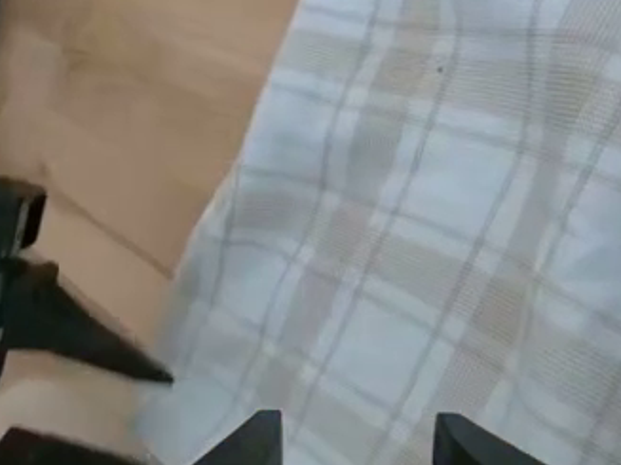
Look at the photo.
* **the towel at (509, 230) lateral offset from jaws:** Right: 6.4 centimetres
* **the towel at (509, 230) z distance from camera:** 22.1 centimetres
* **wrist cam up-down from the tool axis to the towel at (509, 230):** Up: 1.0 centimetres
